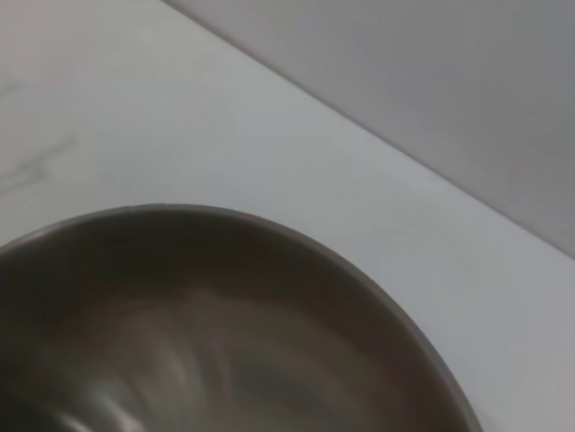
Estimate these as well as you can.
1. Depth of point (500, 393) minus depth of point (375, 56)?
-8.6 centimeters
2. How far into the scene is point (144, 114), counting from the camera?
45.8 centimeters
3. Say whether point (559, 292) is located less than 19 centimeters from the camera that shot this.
no
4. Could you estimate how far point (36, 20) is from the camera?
52.7 centimeters
